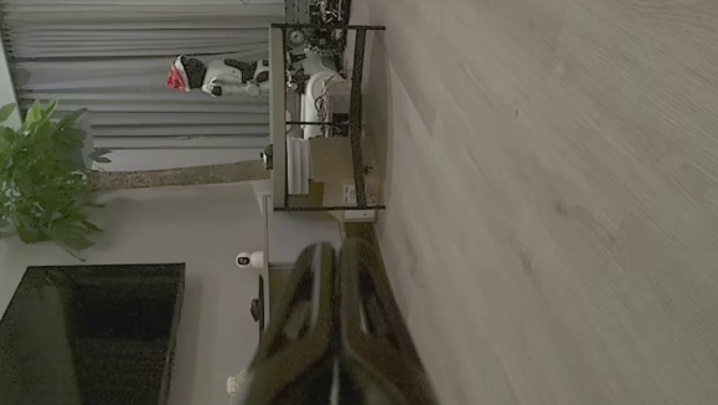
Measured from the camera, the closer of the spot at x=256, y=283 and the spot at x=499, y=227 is the spot at x=499, y=227.
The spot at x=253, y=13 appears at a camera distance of 381 cm.
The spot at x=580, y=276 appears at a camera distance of 103 cm.
